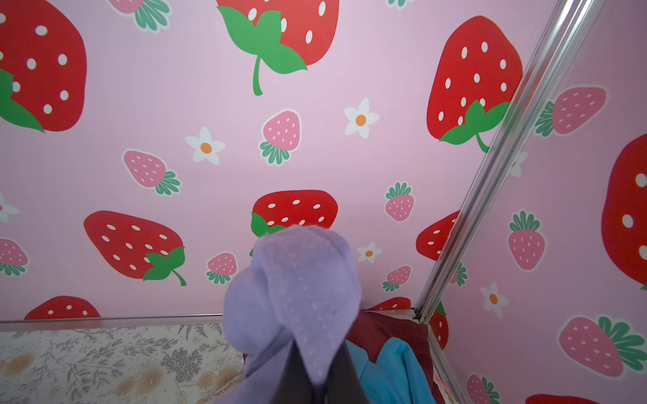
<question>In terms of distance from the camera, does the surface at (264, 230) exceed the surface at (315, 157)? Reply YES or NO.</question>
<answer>YES</answer>
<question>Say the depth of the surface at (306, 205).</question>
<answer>47.7 cm</answer>
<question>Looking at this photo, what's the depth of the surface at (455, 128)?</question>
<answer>42.7 cm</answer>
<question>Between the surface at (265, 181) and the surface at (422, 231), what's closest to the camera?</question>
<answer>The surface at (265, 181)</answer>
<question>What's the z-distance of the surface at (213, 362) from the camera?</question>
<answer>49.1 cm</answer>
